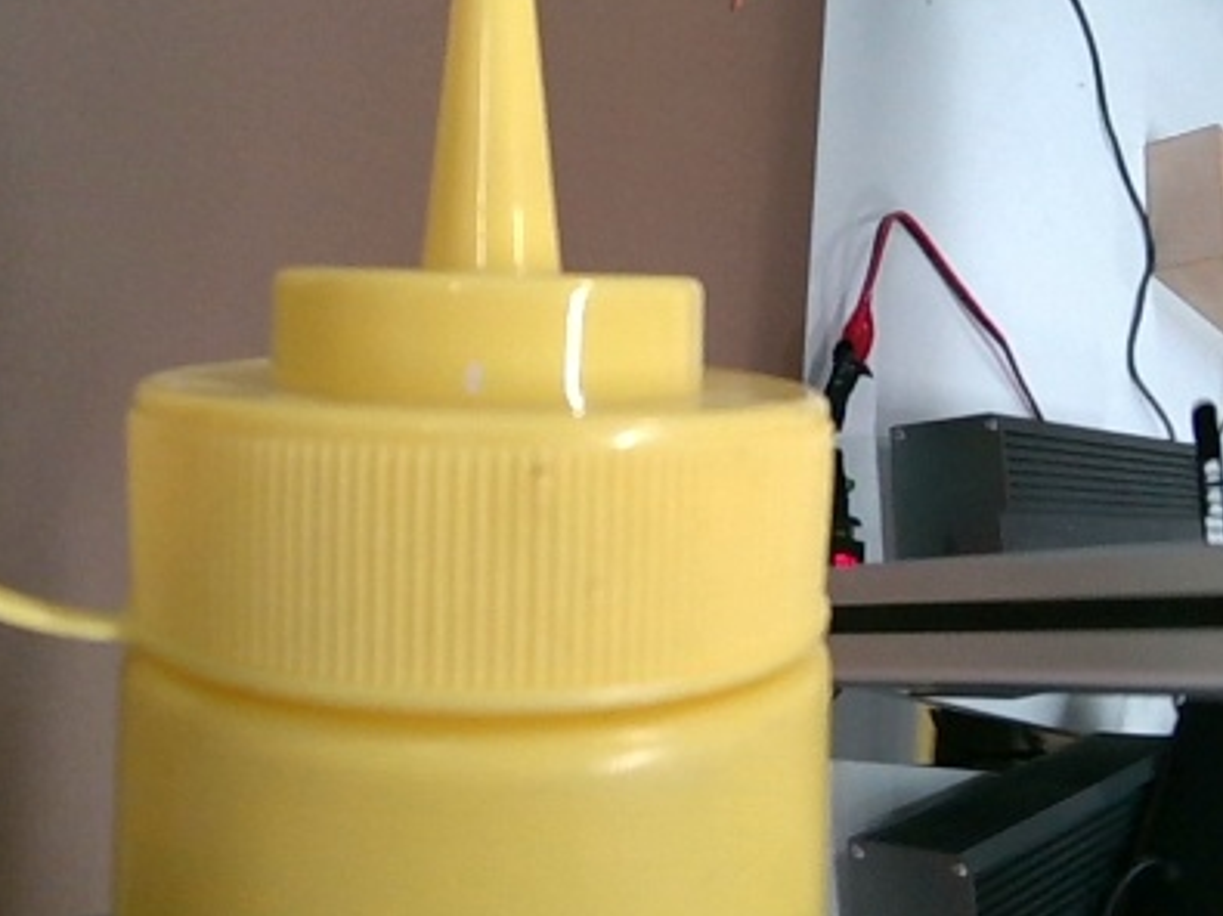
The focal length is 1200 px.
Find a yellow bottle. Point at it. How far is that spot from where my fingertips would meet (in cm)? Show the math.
Where the fingertips would meet: pixel (513, 849), depth ≈ 16.4 cm
Yellow bottle: pixel (472, 765), depth ≈ 7.8 cm
Forward = object depth - fingertip depth = 7.8 - 16.4 = -8.6 cm
Right of the fingertips ≈ 0.3 cm
Down from the fingertips ≈ -3.7 cm
Total distance = sqrt(forward^2 + right^2 + down^2) = sqrt((-8.6)^2 + 0.3^2 + (-3.7)^2) = 9.4 cm
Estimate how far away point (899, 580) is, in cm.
39.6
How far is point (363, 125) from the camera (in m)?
0.359
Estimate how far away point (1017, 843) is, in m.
0.469
